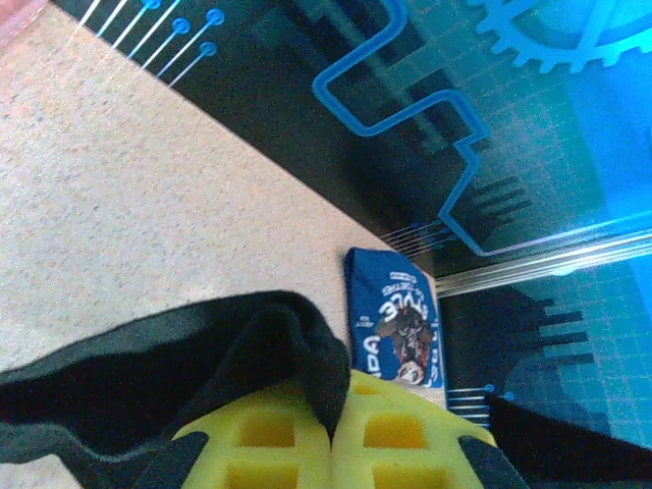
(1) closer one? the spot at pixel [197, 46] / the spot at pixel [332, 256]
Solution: spot at pixel [197, 46]
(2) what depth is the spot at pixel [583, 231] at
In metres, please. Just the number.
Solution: 0.801
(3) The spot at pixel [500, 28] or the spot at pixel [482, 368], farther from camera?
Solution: spot at pixel [482, 368]
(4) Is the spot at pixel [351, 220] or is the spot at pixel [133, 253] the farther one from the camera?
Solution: spot at pixel [351, 220]
